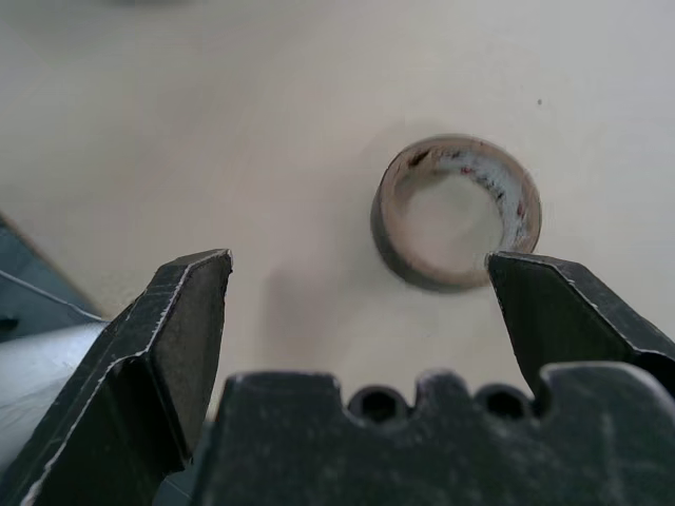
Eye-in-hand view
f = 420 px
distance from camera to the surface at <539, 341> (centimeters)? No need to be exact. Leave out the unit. 8
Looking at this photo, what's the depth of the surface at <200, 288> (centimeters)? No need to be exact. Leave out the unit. 8
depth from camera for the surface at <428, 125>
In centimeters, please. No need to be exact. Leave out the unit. 15
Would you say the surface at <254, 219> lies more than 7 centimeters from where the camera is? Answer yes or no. Yes.
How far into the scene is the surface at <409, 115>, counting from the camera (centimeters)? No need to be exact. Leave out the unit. 15
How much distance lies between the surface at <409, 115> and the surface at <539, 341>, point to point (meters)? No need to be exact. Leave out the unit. 0.10
